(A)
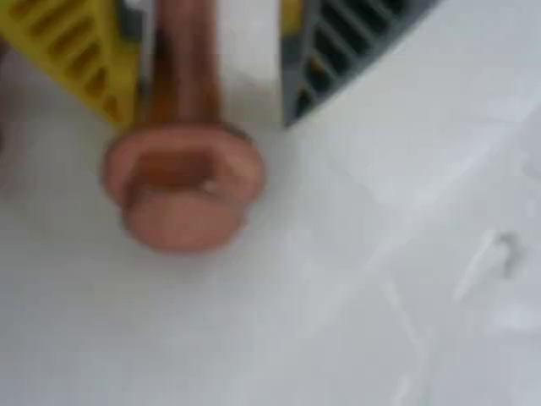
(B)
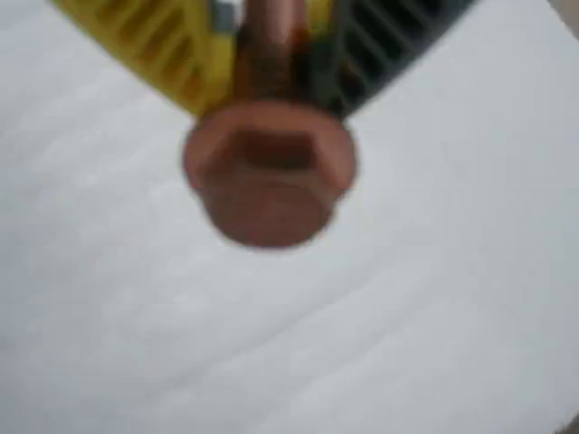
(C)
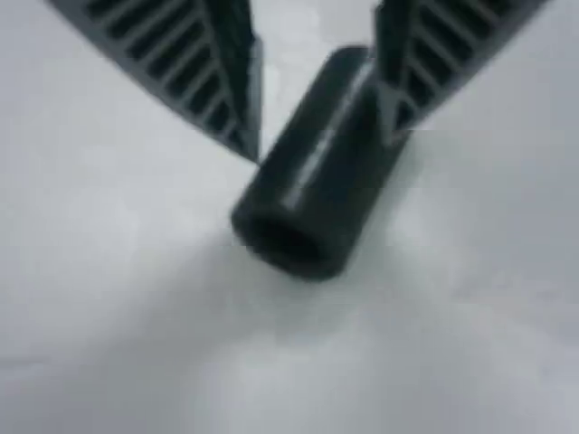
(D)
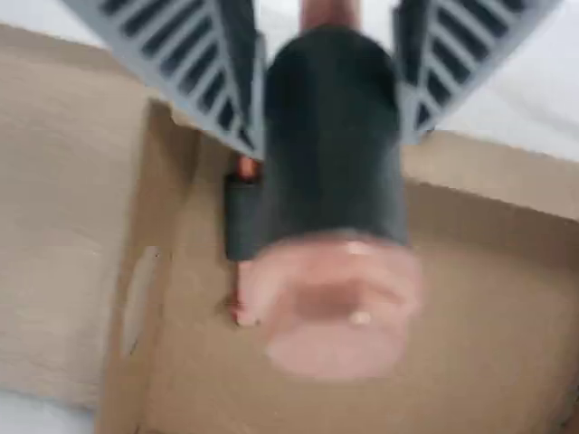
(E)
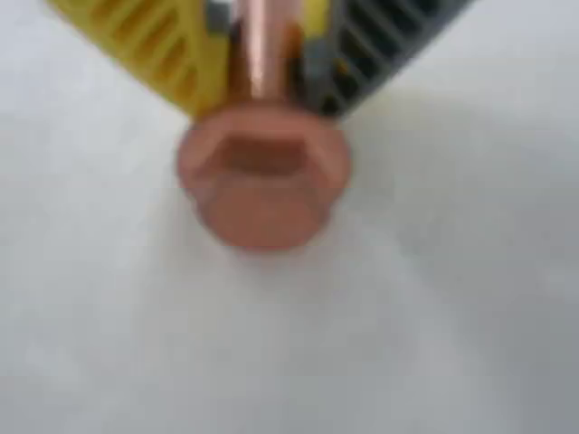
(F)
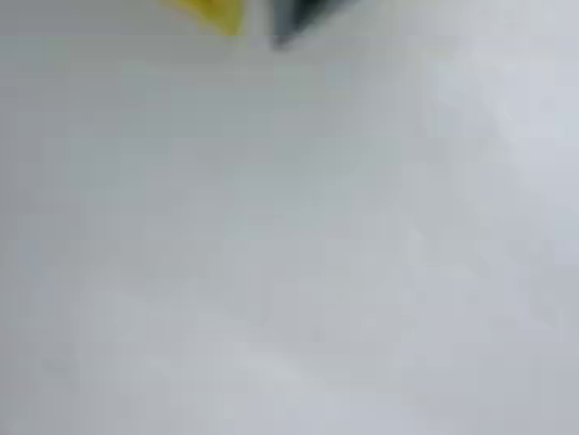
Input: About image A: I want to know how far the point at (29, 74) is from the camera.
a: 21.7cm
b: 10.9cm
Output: b
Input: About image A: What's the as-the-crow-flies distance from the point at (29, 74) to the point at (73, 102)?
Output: 1.4cm.
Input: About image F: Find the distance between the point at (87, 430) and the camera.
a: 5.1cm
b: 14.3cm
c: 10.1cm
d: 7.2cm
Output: b
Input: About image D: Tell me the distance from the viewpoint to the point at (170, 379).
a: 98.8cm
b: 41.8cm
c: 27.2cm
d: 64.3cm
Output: c
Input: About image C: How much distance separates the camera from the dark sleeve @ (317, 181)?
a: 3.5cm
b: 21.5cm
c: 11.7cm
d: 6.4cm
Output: c
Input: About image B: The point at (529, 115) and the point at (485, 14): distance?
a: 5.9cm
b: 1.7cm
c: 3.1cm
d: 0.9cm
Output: a
